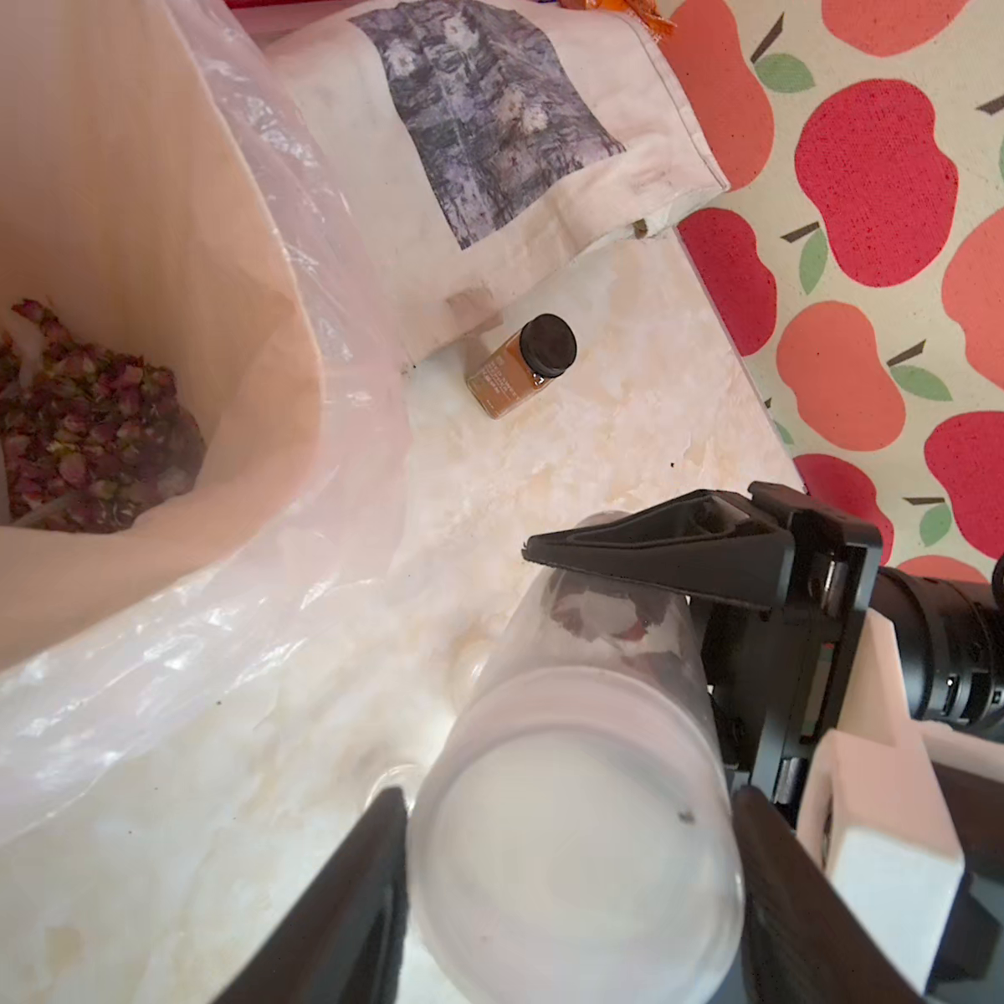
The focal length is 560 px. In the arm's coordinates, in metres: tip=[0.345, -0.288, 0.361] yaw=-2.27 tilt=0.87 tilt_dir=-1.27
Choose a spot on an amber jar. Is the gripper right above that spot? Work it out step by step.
Amber jar: pixel (532, 357)
Going straight down, the gripper lands at: (293, 679)
Offset right in the image ≈ 0.126 m
Offset up in the image ≈ 0.211 m
Image right, in the arm's axes = (cos(yaw), sin(yaw)) = (cos(-2.27), sin(-2.27)) = (-0.644, -0.765)
Image up, in the arm's axes = (-sin(yaw), cos(yaw)) = (0.765, -0.644)
Move = offset right × image right + offset up × image up = 0.126 × (-0.644, -0.765) + 0.211 × (0.765, -0.644) = (0.080, -0.232) m
Goal = tip + move = (0.345, -0.288) + (0.080, -0.232) = (0.425, -0.520) m
Distance to move = √(0.080² + (-0.232)²) = 0.245 m
Lined up (within 0.02 m)? 0.245 ≥ 0.02, so no
